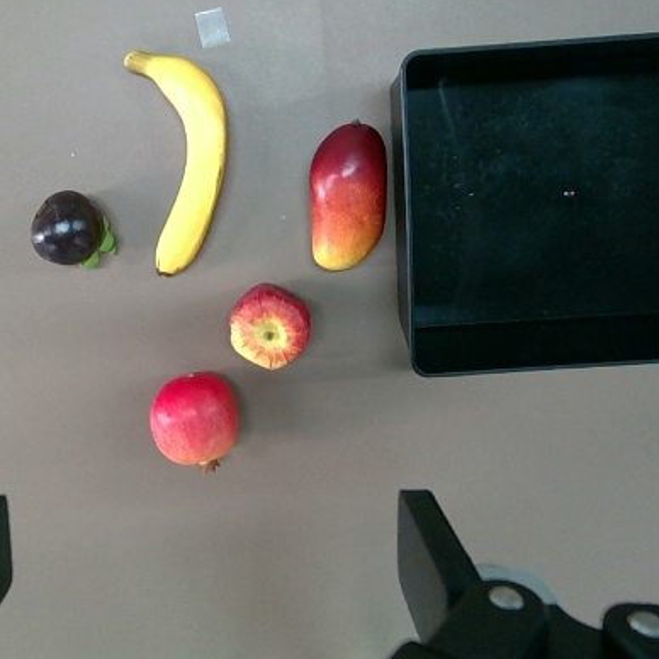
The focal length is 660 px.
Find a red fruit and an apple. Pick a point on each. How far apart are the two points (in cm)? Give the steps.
Red fruit: pixel (194, 411), depth ~ 55.7 cm
Apple: pixel (269, 318), depth ~ 54.1 cm
Gap across the image ~ 10.2 cm
Depth gap = 55.7 - 54.1 = 1.6 cm
Straight-line distance = sqrt(gap across the image**2 + depth gap**2) = sqrt(10.2**2 + 1.6**2) = 10.3 cm
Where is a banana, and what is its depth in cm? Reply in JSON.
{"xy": [179, 77], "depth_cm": 53.6}
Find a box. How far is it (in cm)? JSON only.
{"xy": [593, 184], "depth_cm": 56.8}
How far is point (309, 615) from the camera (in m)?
0.653
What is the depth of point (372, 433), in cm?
61.7
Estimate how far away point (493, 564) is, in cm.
63.5
